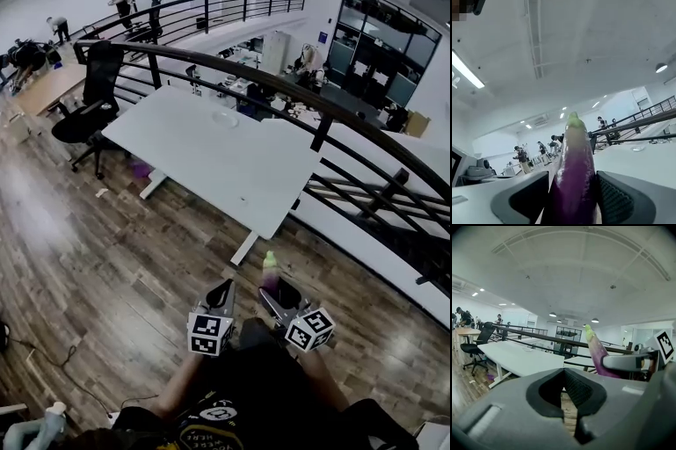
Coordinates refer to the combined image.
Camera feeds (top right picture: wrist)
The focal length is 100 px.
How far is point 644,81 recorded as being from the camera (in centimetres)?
414.7

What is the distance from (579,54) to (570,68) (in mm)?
640

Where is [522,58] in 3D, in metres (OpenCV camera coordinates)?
(-1.139, -1.464, 2.520)

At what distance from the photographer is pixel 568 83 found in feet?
11.576

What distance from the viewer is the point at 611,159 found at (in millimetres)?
885

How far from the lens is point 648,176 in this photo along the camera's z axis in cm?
38.5

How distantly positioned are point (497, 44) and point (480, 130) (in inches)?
103.95

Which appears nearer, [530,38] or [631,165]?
[631,165]

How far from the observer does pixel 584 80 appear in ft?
11.860

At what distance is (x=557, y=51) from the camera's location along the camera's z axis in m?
2.734

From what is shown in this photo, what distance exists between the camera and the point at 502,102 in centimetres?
312.1

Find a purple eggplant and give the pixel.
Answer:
[570,210]

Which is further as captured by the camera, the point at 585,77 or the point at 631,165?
the point at 585,77

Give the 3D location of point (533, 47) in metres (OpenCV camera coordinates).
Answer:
(-0.788, -1.653, 2.326)

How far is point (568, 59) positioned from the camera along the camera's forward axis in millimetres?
3139

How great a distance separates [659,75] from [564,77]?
5.917 m

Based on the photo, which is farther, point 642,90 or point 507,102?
point 642,90

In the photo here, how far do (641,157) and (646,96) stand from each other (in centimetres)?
586.0
